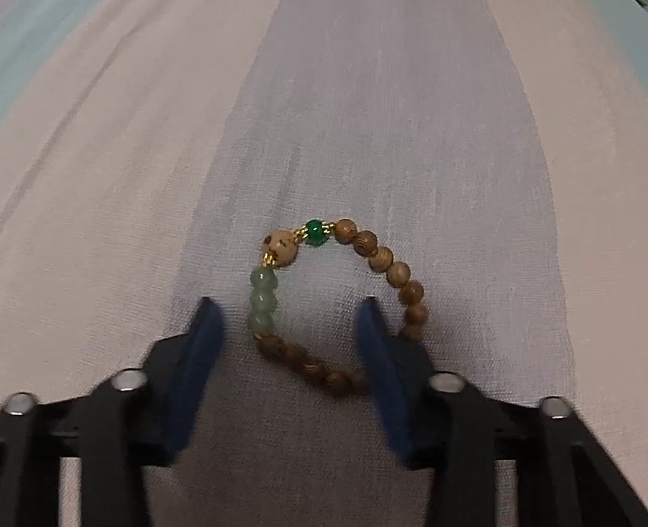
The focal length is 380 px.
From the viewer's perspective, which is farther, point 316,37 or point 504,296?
point 316,37

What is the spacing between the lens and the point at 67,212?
0.432ft

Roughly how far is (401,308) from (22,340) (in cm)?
13.8

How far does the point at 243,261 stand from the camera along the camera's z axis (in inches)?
5.02

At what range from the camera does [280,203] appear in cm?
13.7

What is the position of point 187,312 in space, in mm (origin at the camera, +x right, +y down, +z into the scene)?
(-44, 17, 119)

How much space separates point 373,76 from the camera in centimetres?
16.7

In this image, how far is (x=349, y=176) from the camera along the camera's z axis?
0.468 feet

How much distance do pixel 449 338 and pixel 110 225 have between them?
0.423 ft

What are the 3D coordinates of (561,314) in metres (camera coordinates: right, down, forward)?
(0.089, 0.021, 0.123)

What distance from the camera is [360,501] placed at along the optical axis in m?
0.100

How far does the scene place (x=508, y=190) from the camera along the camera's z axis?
0.144 m

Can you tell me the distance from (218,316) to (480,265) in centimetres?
9.1

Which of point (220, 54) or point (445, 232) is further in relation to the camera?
point (220, 54)

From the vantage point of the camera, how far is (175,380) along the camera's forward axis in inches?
3.06

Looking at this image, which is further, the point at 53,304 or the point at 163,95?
the point at 163,95

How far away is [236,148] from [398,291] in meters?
0.084
